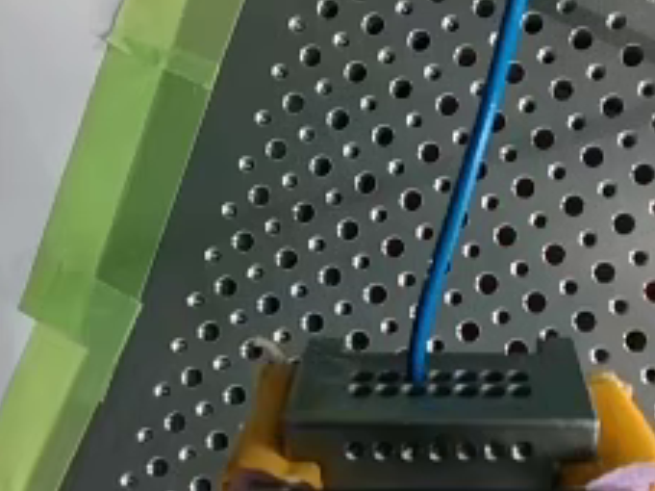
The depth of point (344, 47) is 35.3 cm.
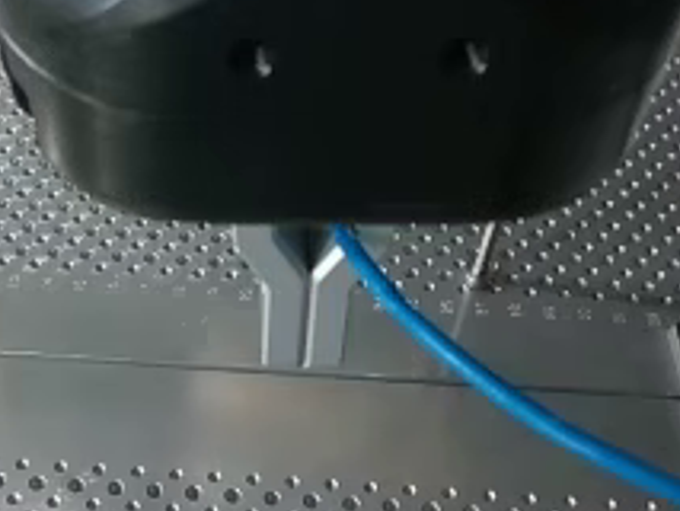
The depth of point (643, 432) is 53.9 cm.
